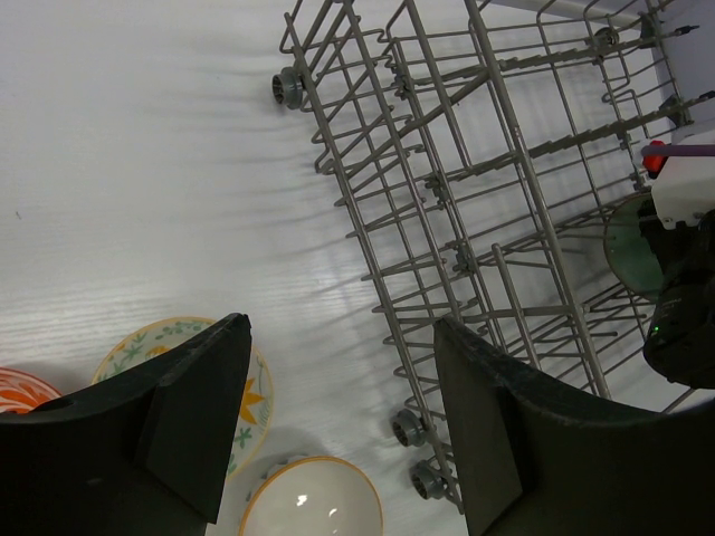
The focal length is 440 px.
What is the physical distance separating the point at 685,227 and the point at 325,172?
0.963 feet

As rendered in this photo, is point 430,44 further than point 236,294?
Yes

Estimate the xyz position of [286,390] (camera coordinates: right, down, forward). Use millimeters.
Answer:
(-63, 99, 371)

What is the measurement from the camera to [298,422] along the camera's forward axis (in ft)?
1.221

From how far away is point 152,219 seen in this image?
13.68 inches

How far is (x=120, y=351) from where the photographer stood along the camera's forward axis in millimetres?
284

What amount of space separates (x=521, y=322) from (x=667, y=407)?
1.552ft

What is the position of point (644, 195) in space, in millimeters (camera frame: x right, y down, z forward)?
(243, -67, 371)

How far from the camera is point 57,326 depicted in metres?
0.313

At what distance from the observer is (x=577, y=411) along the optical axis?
67mm

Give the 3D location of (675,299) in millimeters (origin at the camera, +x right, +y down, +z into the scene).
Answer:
(215, 18, 295)

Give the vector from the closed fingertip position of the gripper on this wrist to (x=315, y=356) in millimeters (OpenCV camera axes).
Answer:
(-34, 57, 236)

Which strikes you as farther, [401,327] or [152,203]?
[401,327]

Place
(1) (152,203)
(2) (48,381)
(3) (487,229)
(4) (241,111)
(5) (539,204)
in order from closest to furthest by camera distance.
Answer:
(5) (539,204) → (2) (48,381) → (1) (152,203) → (4) (241,111) → (3) (487,229)

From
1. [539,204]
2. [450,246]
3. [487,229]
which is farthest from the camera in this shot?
[487,229]

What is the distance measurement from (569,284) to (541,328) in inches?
12.18

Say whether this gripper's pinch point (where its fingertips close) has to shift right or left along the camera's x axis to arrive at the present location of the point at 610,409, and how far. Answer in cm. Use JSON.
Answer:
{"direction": "right", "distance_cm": 4.5}

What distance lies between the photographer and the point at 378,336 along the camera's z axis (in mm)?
412

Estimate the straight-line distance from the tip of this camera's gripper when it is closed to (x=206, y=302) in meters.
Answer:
0.238

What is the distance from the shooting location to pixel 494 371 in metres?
0.092

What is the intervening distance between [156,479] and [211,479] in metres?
0.032

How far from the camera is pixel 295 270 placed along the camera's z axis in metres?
0.388

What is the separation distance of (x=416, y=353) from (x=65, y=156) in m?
0.337

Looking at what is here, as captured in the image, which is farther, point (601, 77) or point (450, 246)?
point (601, 77)

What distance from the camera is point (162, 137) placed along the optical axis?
14.11 inches

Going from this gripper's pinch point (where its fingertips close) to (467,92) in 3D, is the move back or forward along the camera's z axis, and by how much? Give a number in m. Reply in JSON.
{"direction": "forward", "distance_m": 0.067}

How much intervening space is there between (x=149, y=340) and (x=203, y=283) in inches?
2.77
